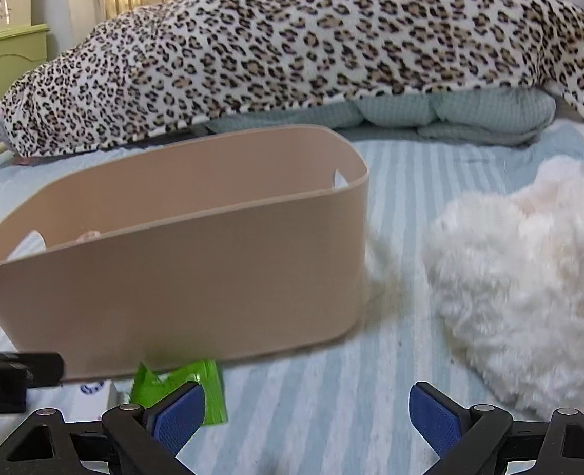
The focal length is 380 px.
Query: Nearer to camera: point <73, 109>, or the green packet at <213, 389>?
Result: the green packet at <213, 389>
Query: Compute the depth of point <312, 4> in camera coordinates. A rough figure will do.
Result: 60 centimeters
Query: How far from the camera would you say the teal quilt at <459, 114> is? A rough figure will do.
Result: 65 centimeters
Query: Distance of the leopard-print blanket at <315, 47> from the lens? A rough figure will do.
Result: 62 centimeters
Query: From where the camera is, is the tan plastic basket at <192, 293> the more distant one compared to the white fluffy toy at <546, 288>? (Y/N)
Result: Y
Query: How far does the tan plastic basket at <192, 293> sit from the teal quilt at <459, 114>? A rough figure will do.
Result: 62 centimeters
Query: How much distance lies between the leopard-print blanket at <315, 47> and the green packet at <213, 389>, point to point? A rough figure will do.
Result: 59 centimeters
